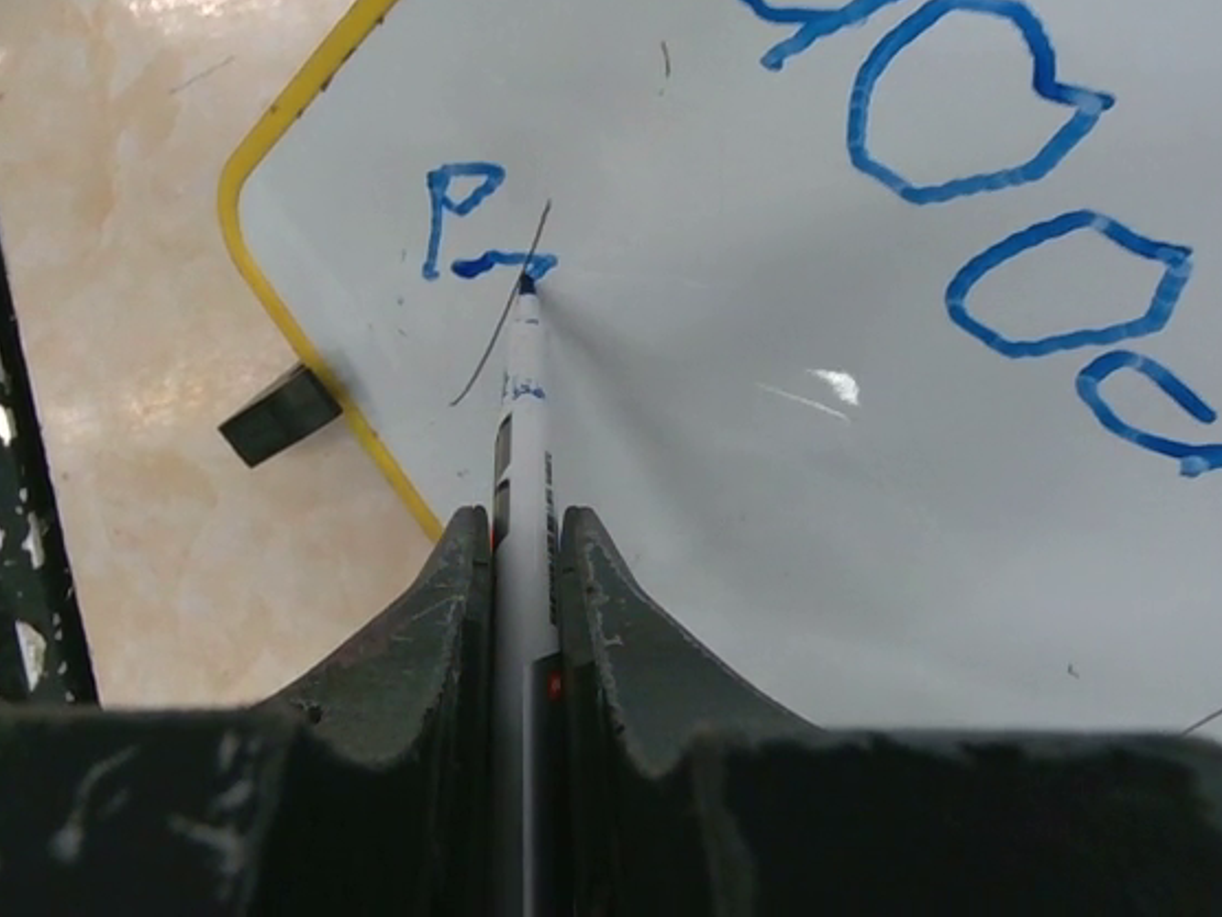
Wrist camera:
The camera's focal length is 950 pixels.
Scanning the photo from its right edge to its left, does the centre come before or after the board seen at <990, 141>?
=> after
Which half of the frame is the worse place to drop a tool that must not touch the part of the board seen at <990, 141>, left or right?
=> right
